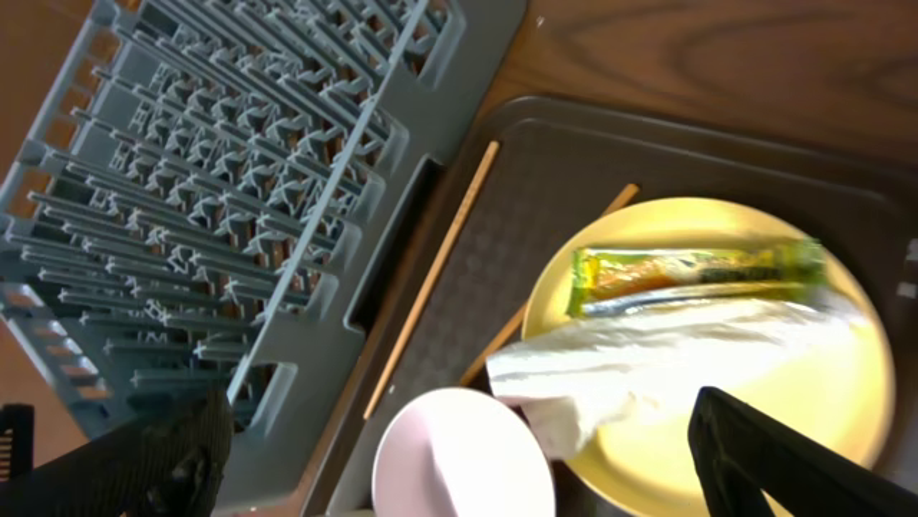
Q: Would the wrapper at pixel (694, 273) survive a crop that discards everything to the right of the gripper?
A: no
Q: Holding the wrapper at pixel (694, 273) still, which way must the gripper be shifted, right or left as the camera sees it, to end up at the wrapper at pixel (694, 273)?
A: right
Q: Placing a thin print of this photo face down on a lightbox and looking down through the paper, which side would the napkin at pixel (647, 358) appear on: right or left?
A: left
